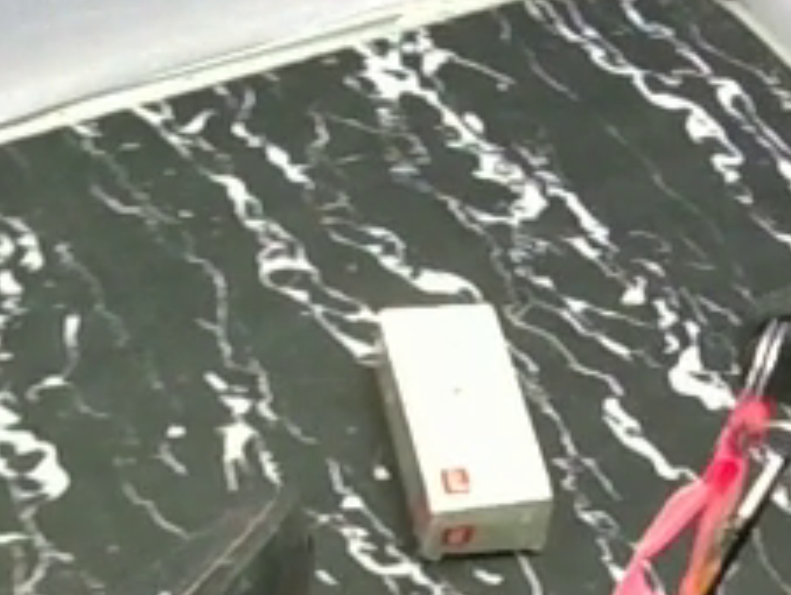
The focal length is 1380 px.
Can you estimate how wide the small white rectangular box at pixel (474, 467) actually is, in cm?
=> 5.9 centimeters.
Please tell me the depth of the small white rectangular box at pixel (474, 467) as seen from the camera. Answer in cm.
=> 58.0 centimeters.
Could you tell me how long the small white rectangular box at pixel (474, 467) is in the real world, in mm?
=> 117 millimeters.
